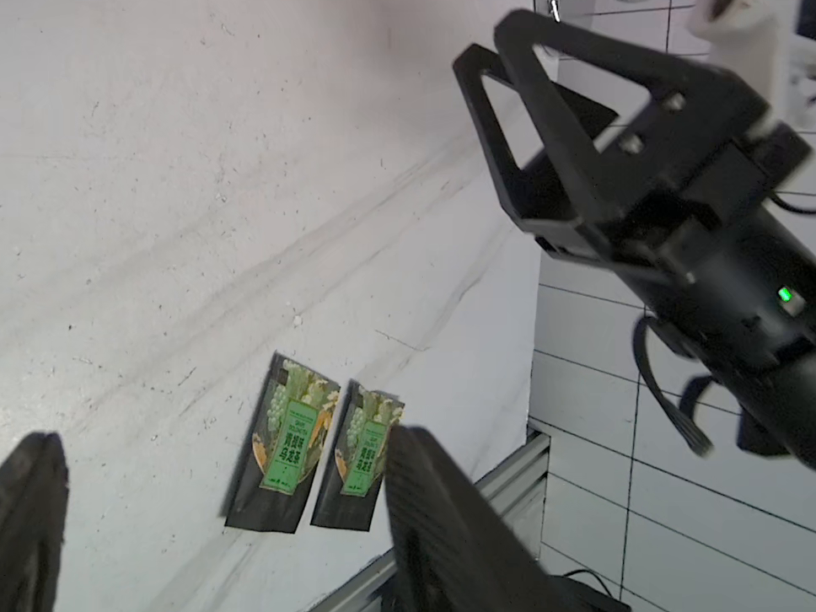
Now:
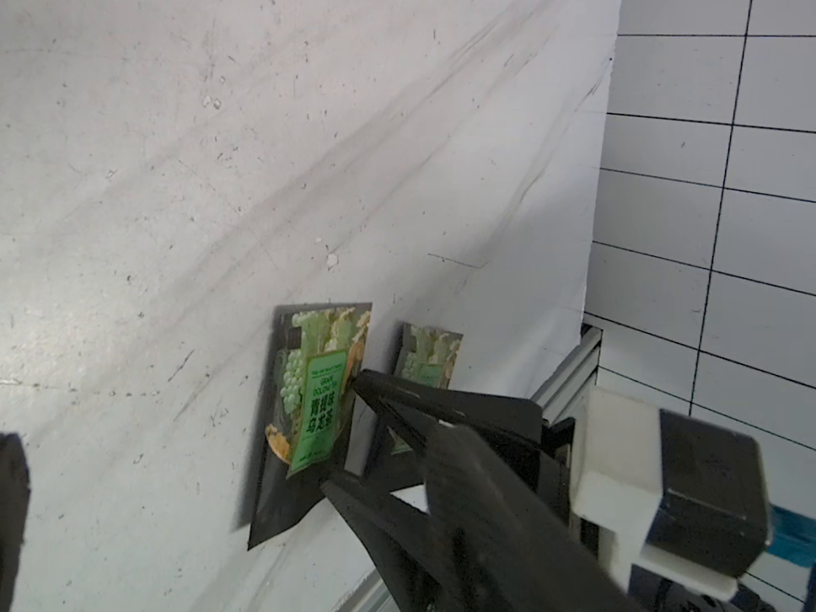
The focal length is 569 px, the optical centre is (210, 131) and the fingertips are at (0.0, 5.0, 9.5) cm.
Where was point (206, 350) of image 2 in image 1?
[205, 369]
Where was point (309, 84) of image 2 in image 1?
[287, 191]
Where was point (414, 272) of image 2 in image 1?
[364, 343]
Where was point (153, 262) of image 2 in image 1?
[176, 299]
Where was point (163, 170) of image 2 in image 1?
[187, 238]
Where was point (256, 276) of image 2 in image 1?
[242, 321]
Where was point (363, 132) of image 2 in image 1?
[325, 228]
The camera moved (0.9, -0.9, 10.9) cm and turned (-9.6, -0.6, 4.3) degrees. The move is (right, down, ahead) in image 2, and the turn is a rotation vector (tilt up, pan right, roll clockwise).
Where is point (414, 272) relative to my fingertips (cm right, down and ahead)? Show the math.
Match in image 1: (364, 343)
Lens distortion: small, but non-square pixels can throw off triangulation
Estimated depth ≈ 31.8 cm
Right of the camera ≈ 11.4 cm
Down from the camera ≈ 7.4 cm
Offset = (right, down, depth) - fingertips = (11.4, 7.4, 31.8) - (0.0, 5.0, 9.5) = (11.4, 2.4, 22.3) cm
Would the fingertips close on that exact spot? no
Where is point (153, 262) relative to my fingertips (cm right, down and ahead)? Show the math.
Match in image 1: (176, 299)
Lens distortion: small, but non-square pixels can throw off triangulation
Estimated depth ≈ 18.8 cm
Right of the camera ≈ -1.9 cm
Down from the camera ≈ 4.1 cm
Offset = (right, down, depth) - fingertips = (-1.9, 4.1, 18.8) - (0.0, 5.0, 9.5) = (-1.9, -0.9, 9.3) cm
Would the fingertips close on that exact spot? no
